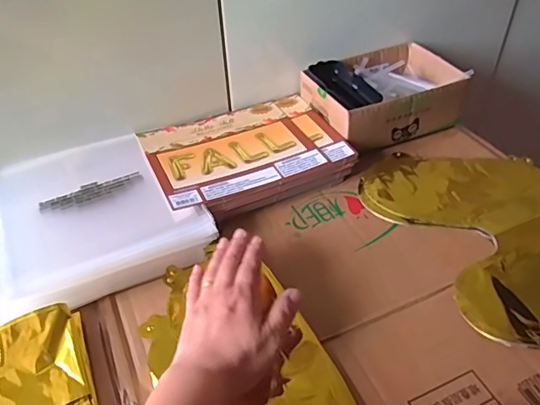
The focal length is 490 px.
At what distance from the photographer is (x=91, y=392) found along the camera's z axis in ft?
1.323

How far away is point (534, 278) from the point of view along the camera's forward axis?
48.2 centimetres

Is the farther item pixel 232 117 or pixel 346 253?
pixel 232 117

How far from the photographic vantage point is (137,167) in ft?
1.954

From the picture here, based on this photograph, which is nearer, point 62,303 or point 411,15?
point 62,303

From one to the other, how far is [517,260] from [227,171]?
32.2 centimetres

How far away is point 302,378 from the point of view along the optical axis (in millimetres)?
416

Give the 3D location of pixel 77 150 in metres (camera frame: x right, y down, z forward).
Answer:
(-0.247, -0.067, 0.621)

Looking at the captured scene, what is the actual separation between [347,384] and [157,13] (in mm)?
466

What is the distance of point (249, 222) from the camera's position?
0.562 m

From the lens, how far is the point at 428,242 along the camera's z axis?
526 millimetres

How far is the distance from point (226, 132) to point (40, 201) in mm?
241

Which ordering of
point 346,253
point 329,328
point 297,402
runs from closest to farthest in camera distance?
point 297,402 < point 329,328 < point 346,253

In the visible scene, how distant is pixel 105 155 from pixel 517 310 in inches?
19.08

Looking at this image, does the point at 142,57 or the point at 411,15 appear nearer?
the point at 142,57

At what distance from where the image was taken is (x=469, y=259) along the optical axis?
503mm

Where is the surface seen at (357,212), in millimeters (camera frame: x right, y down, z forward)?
(100, 11, 571)

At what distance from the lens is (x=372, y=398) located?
405 millimetres

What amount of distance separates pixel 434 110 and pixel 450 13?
247 mm

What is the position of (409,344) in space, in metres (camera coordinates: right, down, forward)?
(0.124, 0.127, 0.443)

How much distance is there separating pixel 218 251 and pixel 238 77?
0.284 m

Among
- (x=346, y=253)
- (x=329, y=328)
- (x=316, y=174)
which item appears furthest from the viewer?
(x=316, y=174)

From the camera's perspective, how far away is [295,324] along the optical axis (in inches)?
17.91
